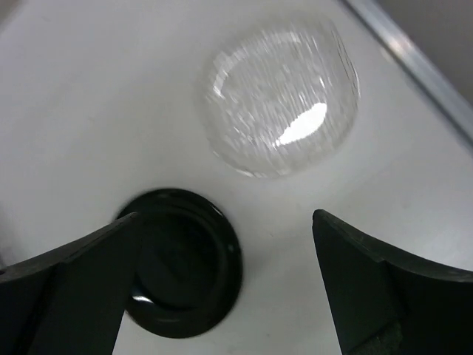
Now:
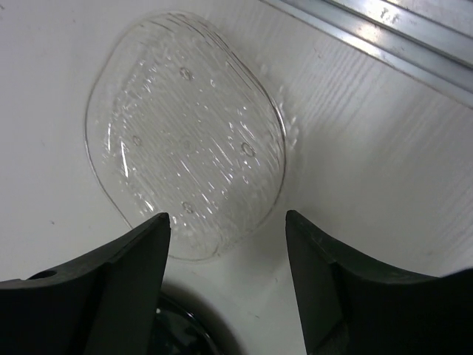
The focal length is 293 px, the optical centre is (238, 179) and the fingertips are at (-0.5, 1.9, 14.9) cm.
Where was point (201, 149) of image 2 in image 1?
[279, 101]
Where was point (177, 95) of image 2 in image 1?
[280, 61]
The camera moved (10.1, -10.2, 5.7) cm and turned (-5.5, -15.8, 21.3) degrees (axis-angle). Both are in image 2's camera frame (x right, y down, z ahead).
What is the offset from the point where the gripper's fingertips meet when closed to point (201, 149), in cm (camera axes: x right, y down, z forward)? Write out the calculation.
Same point in image 1: (279, 101)
Lens distortion: small
With the camera's turn undone = (279, 101) rotated by (5.5, 15.8, -21.3) degrees = (327, 38)
Parallax in x = 327 - 201 = 126 px
Pixels from centre = 327 - 238 = 89 px
Depth = (focal length * move right - pixels from centre * move ahead) / parallax = (293 * 10.1 - 89 * 5.7) / 126 = (2959.3 - 507.3) / 126 = 2452 / 126 = 19.5 cm
Right of the camera = (x - centre x) * depth / focal length = (201 - 238) * 19.5 / 293 = -2.5 cm
Down from the camera = (y - centre y) * depth / focal length = (149 - 179) * 19.5 / 293 = -2.0 cm
Offset = (right, down, depth) - fingertips = (-2.5, -2.0, 19.5) - (-0.5, 1.9, 14.9) = (-2.0, -3.9, 4.6) cm
Is that point where the fingertips would close? no
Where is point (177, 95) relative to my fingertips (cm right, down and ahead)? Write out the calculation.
Same point in image 1: (280, 61)
Lens distortion: small
With the camera's turn undone = (280, 61) rotated by (5.5, 15.8, -21.3) degrees = (312, -5)
Parallax in x = 312 - 177 = 135 px
Pixels from centre = 312 - 238 = 74 px
Depth = (focal length * move right - pixels from centre * move ahead) / parallax = (293 * 10.1 - 74 * 5.7) / 135 = (2959.3 - 421.8) / 135 = 2537.5 / 135 = 18.8 cm
Right of the camera = (x - centre x) * depth / focal length = (177 - 238) * 18.8 / 293 = -3.9 cm
Down from the camera = (y - centre y) * depth / focal length = (95 - 179) * 18.8 / 293 = -5.4 cm
Offset = (right, down, depth) - fingertips = (-3.9, -5.4, 18.8) - (-0.5, 1.9, 14.9) = (-3.4, -7.3, 3.9) cm
Is that point where the fingertips would close? no
